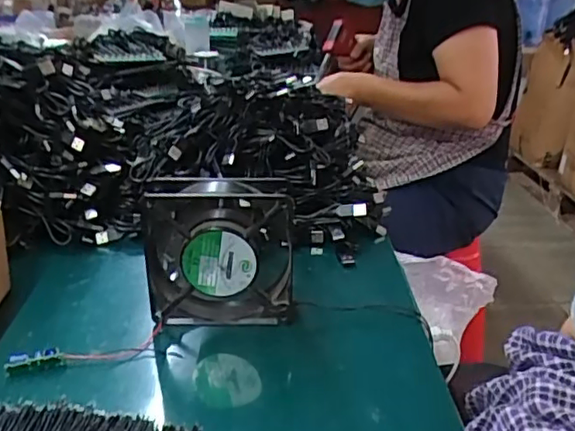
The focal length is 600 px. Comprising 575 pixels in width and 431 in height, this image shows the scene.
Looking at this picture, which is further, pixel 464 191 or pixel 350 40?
pixel 350 40

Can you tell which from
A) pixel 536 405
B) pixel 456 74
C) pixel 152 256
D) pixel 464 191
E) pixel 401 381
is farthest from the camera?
pixel 464 191

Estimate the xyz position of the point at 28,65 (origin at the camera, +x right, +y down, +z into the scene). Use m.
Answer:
(-0.264, -0.153, 0.610)

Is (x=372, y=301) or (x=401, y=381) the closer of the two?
(x=401, y=381)

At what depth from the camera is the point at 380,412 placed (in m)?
0.41

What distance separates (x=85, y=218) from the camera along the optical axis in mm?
633

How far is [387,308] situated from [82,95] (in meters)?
0.41

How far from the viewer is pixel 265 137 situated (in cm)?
64.1

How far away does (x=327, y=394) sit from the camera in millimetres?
434

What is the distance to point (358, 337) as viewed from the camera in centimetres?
49.3

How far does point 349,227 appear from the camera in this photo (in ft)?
2.06

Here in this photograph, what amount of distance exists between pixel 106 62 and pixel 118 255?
0.65 metres

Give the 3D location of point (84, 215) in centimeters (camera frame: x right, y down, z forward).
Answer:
(-21.5, 0.0, 63.3)

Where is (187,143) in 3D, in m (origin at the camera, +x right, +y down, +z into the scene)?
(-0.107, -0.077, 0.640)

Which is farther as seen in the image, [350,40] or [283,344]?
[350,40]

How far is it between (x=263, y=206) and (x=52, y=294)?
0.759 feet

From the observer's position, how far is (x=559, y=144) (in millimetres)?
2406

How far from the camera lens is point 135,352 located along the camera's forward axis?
18.62 inches

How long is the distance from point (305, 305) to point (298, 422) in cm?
11.9

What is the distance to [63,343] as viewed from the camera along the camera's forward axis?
487mm

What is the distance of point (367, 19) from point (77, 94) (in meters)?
0.77

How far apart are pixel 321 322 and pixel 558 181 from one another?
212.9 cm

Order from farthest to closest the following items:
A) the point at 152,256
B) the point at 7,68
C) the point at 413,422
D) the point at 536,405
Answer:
the point at 7,68 → the point at 152,256 → the point at 413,422 → the point at 536,405
